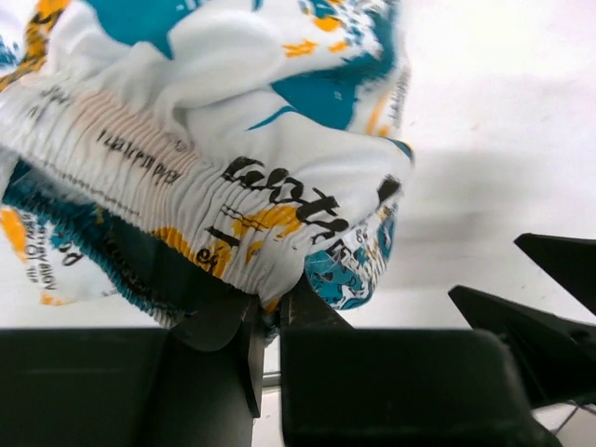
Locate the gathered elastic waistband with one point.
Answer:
(140,158)

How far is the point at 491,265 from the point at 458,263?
0.165ft

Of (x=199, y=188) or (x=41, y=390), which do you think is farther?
(x=199, y=188)

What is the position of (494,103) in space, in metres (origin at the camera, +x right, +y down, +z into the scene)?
(0.178, -0.108, 0.318)

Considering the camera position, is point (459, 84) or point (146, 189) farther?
point (459, 84)

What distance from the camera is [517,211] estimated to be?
1.293ft

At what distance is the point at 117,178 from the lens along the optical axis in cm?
11.4

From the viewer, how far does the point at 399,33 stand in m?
0.268

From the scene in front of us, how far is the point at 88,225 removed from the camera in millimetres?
132

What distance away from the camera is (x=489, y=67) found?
0.984 ft

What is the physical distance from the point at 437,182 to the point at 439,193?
13 millimetres

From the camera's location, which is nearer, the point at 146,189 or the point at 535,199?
the point at 146,189

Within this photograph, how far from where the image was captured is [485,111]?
0.320 m

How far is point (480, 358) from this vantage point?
3.2 centimetres

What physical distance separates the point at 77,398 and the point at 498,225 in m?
0.438

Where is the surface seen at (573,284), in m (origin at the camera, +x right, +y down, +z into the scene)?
(0.212, 0.043, 0.272)

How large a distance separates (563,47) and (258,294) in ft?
1.172

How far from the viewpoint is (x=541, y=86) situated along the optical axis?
1.054ft
